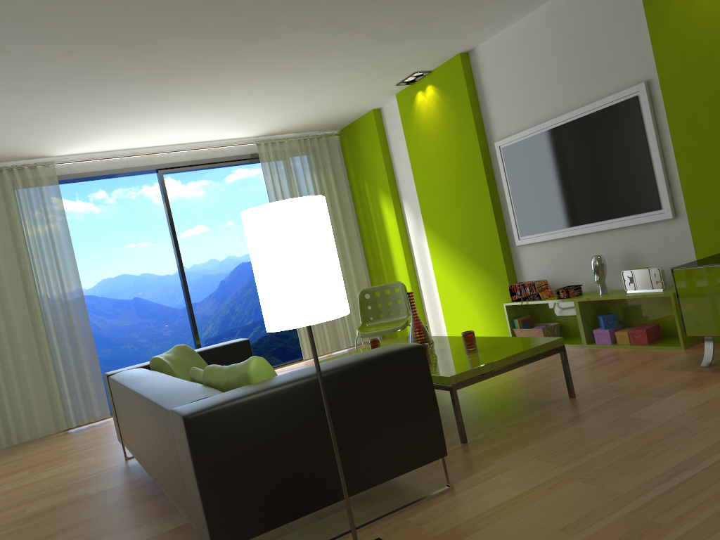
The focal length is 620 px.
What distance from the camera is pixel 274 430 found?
2.23 metres

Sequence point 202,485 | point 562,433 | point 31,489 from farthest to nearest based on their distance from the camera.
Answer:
point 31,489 > point 562,433 > point 202,485

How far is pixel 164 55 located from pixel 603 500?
12.2ft

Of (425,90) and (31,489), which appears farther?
(425,90)

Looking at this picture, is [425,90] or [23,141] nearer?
[23,141]

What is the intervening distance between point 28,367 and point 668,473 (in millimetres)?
5534

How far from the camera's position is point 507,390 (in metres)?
3.97

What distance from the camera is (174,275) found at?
41.8 ft

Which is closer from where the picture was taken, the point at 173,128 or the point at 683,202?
the point at 683,202

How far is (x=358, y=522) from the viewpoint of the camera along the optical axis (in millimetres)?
2468

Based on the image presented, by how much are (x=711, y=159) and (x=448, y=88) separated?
8.52 feet

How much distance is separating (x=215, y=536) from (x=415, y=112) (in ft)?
16.4

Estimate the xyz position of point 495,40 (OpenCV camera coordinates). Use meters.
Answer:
(1.15, -1.96, 5.31)

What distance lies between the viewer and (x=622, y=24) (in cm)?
426

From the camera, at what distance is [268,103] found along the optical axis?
19.3ft

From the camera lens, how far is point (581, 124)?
4.68 m

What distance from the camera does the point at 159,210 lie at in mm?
12701

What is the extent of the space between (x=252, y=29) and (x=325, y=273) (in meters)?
2.72

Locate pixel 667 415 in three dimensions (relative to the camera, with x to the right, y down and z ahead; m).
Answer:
(1.44, 0.68, 2.91)

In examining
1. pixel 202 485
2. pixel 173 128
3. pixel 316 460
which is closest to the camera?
pixel 202 485

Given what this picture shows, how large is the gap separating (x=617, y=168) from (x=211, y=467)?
3624 millimetres

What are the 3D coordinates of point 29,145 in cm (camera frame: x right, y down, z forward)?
(-294, -111, 554)

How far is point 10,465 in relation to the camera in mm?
4988
